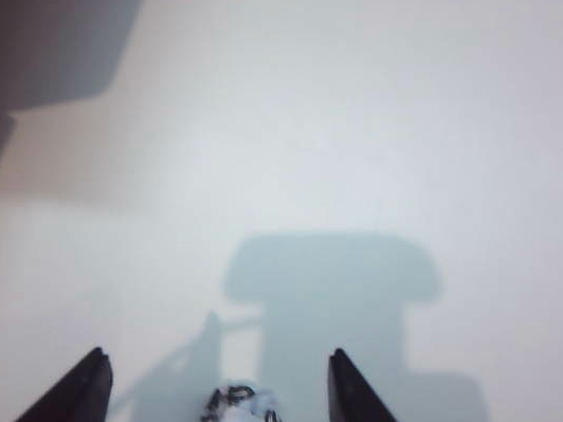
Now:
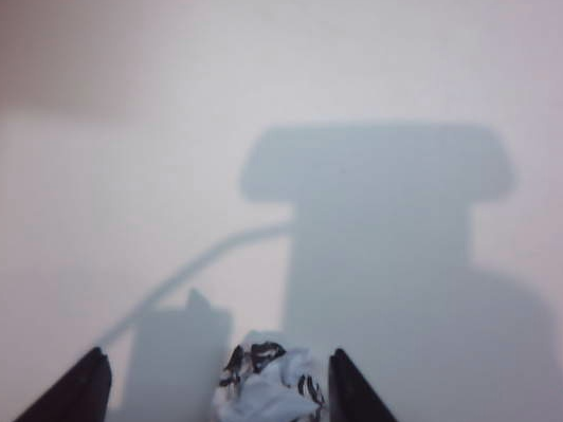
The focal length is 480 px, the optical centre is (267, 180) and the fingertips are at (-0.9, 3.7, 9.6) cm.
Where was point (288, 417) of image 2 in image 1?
out of view
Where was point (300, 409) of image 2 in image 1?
out of view
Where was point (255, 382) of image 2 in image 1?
[232, 412]
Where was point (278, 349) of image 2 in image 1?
[249, 391]
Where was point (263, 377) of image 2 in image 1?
[238, 409]
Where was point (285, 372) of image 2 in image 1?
[254, 407]
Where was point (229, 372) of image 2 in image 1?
[208, 410]
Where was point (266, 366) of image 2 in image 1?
[239, 403]
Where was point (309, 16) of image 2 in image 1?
[284, 140]
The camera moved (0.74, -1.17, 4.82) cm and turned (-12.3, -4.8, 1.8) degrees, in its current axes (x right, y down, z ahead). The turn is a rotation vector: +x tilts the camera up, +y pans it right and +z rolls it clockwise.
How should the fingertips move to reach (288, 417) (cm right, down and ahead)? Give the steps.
Match in image 1: out of view, so can't triangulate
Depth by eye ≈ 12.4 cm
Right of the camera = (x - centre x) · depth / focal length = (288 - 267) · 12.4 / 480 = 0.5 cm
Down from the camera = (y - centre y) · depth / focal length = (417 - 180) · 12.4 / 480 = 6.1 cm
Offset = (right, down, depth) - fingertips = (0.5, 6.1, 12.4) - (-0.9, 3.7, 9.6) = (1.4, 2.4, 2.8) cm
Is that point where the fingertips would close? no
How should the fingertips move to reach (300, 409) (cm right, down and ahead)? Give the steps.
Match in image 1: out of view, so can't triangulate
Depth by eye ≈ 12.6 cm
Right of the camera = (x - centre x) · depth / focal length = (300 - 267) · 12.6 / 480 = 0.9 cm
Down from the camera = (y - centre y) · depth / focal length = (409 - 180) · 12.6 / 480 = 6.0 cm
Offset = (right, down, depth) - fingertips = (0.9, 6.0, 12.6) - (-0.9, 3.7, 9.6) = (1.8, 2.3, 3.0) cm
Is that point where the fingertips would close? no
